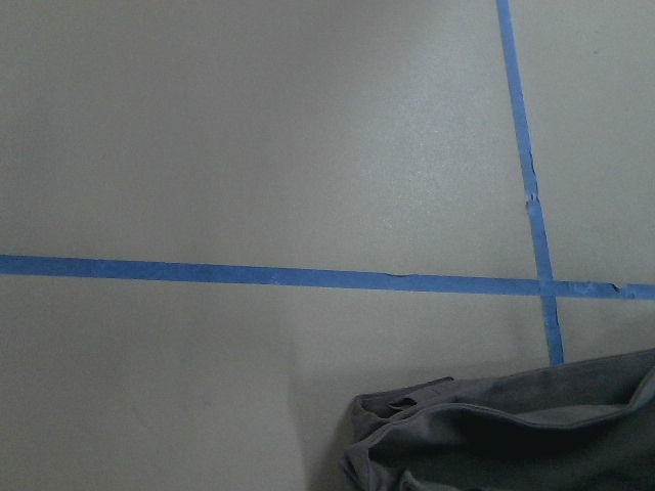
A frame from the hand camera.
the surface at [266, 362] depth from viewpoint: 25.1 cm.
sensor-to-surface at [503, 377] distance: 26.6 cm.
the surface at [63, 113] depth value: 27.3 cm.
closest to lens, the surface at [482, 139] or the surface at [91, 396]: The surface at [91, 396].
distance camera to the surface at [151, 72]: 29.1 cm.
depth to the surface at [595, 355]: 28.5 cm.
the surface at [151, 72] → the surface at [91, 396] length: 19.0 cm.
